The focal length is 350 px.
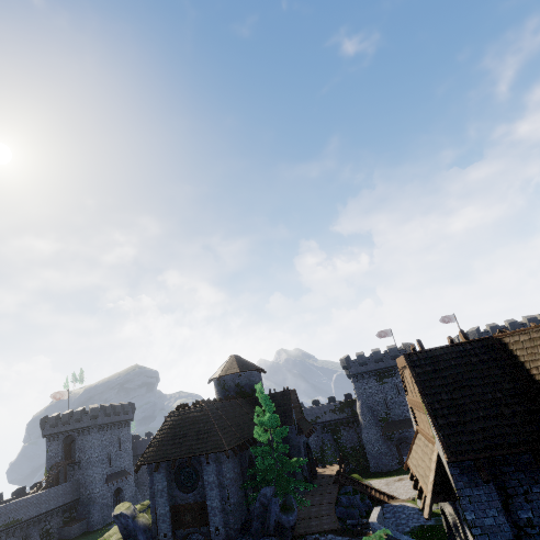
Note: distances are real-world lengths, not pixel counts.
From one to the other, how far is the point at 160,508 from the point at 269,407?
10061 millimetres

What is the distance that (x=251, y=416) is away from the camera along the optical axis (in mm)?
33205

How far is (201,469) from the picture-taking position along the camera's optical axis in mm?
23950

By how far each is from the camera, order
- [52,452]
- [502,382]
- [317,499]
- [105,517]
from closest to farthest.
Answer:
[502,382], [317,499], [105,517], [52,452]

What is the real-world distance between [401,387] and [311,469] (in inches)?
1002

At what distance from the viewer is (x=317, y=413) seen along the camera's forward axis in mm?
60624

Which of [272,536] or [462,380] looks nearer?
[462,380]

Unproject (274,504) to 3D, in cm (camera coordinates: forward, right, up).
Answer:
(2201, 21, -1478)

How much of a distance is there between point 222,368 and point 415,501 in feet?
77.3

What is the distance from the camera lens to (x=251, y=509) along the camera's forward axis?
25511 mm

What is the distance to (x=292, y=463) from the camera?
25017 mm

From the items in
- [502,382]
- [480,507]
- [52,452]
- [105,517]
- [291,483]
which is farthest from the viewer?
[52,452]

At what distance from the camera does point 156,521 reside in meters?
23.5

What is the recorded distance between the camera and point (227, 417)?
28.1 meters

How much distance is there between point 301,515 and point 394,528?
691 centimetres

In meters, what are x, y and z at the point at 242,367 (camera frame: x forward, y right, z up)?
(38.36, -3.25, -10.78)

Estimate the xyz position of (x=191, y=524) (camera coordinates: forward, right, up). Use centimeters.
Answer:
(2311, -537, -1714)

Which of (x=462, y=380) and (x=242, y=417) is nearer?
(x=462, y=380)

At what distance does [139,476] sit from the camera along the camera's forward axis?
2546 inches

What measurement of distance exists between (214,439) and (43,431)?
49.3 m

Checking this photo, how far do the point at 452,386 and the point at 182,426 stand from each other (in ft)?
66.5

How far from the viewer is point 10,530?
41271mm
